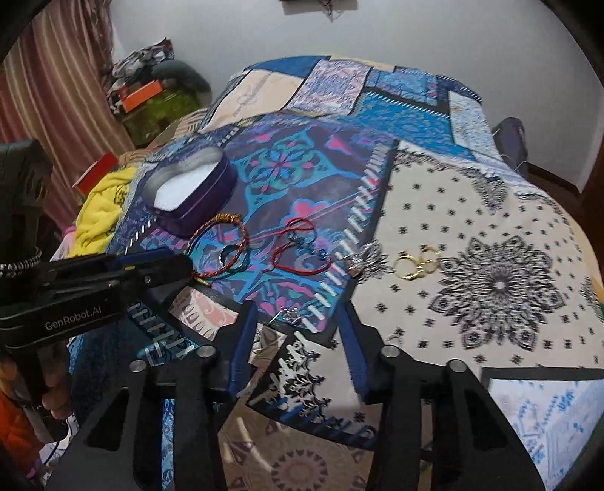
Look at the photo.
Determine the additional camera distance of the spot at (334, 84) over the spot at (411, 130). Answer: approximately 0.126 m
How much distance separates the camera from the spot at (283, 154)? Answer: approximately 0.228 m
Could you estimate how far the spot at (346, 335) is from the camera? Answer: approximately 0.098 m
